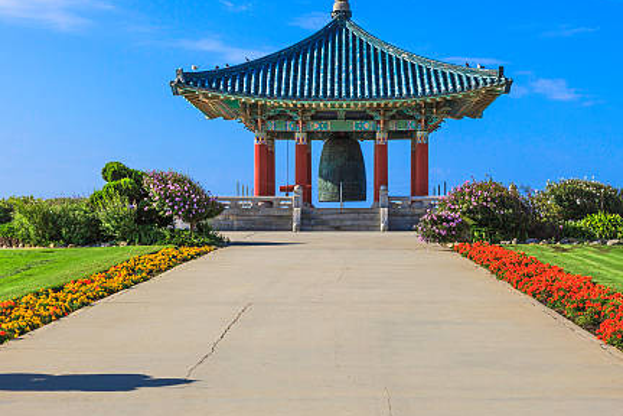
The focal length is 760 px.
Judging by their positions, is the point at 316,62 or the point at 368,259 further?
the point at 316,62

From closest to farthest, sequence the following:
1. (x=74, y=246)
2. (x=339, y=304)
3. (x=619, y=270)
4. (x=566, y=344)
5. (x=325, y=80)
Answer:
(x=566, y=344) → (x=339, y=304) → (x=619, y=270) → (x=74, y=246) → (x=325, y=80)

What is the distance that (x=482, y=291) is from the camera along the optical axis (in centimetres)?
1316

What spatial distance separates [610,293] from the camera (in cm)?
1198

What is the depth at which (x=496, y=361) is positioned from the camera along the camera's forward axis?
8101 mm

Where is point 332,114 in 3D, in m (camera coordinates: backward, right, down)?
(-35.17, 0.96, -4.28)

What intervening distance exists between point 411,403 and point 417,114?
28.8 m

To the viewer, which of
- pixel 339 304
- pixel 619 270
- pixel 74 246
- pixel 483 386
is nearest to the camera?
pixel 483 386

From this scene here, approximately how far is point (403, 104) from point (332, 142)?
4542mm

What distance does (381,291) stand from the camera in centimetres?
1296

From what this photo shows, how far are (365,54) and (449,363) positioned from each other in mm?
30249

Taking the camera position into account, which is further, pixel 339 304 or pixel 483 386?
pixel 339 304

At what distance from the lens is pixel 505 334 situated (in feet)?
31.5

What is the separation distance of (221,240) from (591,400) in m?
16.9

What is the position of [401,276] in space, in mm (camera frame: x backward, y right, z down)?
(-14865, 1750, 1329)

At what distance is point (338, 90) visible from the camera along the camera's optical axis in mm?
33984

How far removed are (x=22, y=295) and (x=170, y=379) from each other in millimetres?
6853

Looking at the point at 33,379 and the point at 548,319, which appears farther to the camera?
the point at 548,319

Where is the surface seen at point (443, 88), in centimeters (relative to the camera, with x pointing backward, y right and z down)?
(-3319, 572, -516)

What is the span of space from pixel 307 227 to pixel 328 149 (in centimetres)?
673

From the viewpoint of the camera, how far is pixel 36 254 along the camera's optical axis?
66.1 feet

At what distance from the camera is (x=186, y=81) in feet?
108

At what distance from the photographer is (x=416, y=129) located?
34.6 meters
